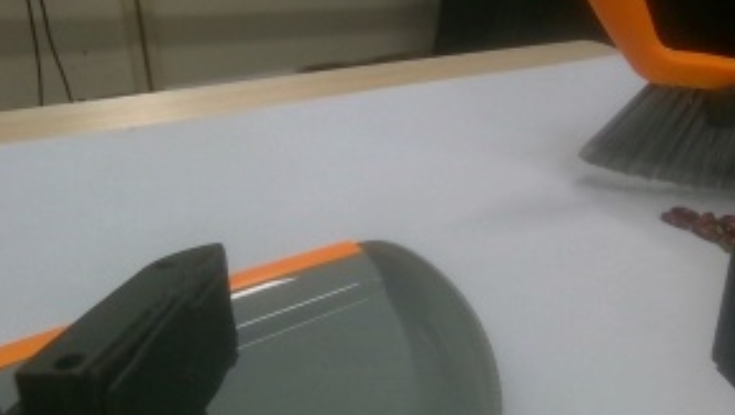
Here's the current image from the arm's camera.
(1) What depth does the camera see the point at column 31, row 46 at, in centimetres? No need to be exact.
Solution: 122 centimetres, roughly.
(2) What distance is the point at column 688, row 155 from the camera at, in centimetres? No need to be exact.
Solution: Close to 34 centimetres.
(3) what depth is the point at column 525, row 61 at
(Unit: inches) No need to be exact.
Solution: It's 23 inches away.
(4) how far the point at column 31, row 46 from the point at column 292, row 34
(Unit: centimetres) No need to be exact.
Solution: Roughly 61 centimetres in a straight line.
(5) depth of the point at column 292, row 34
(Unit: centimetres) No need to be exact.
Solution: Its depth is about 154 centimetres.
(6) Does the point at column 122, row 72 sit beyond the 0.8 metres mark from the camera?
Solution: Yes.
